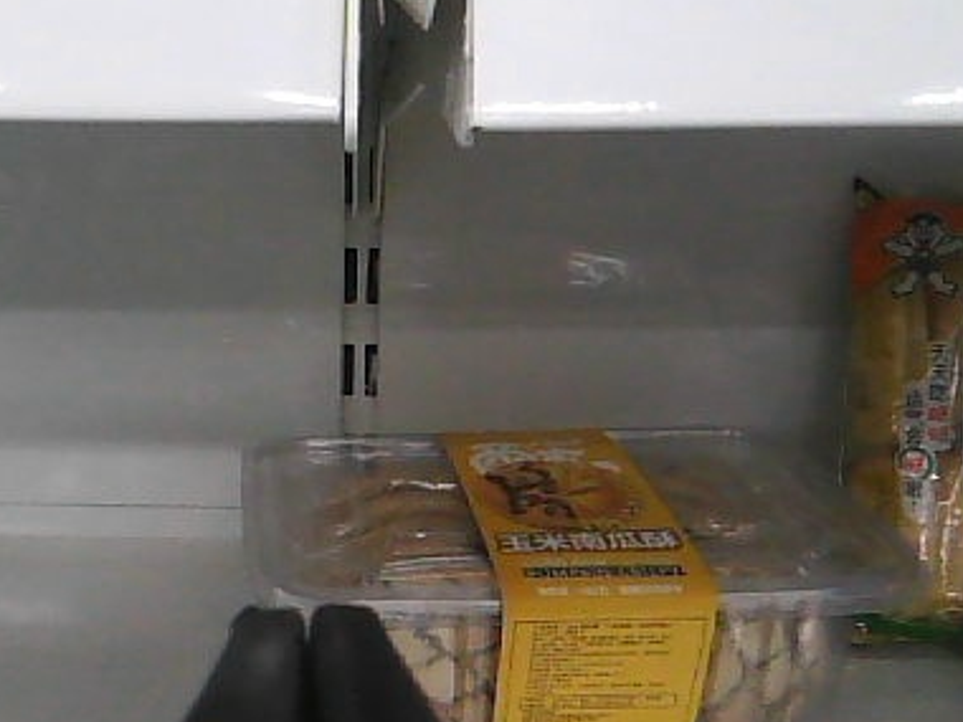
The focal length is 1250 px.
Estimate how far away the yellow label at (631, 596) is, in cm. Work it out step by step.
Actual size ≈ 7.3 cm
Endpoints: (502, 613), (716, 585)
Apparent size = √((716 - 502)² + (613 - 585)²) = 216 px
Depth = focal length × actual size / apparent size = 1250 × 7.3 / 216 = 42.2 cm
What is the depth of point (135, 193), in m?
0.597
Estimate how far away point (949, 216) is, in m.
0.544
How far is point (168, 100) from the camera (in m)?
0.233
